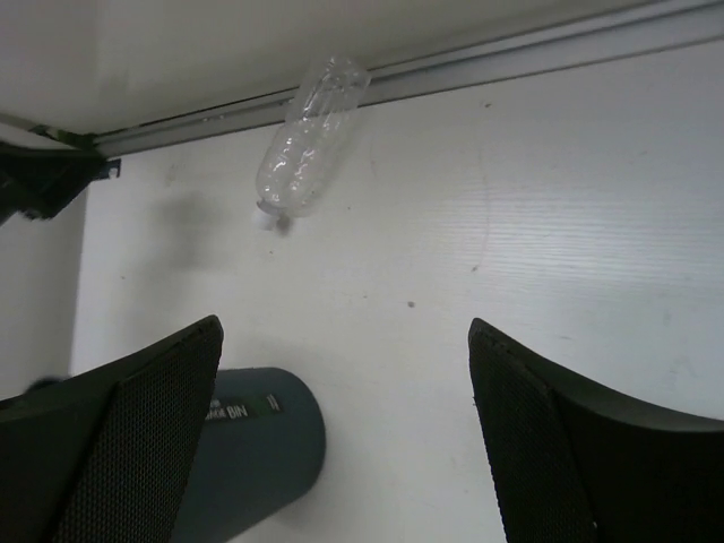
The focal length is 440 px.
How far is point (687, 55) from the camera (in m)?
0.34
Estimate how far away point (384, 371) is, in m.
0.46
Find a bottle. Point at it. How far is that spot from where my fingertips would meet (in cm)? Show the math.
Where the fingertips would meet: pixel (343, 327), depth ≈ 14.9 cm
Bottle: pixel (298, 161), depth ≈ 49.9 cm
Ahead = object depth - fingertip depth = 49.9 - 14.9 = 35.0 cm
Right of the fingertips ≈ -6.6 cm
Down from the fingertips ≈ -14.8 cm
Straight-line distance = sqrt(ahead^2 + right^2 + down^2) = sqrt(35.0^2 + (-6.6)^2 + (-14.8)^2) = 38.6 cm
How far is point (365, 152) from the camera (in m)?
0.50
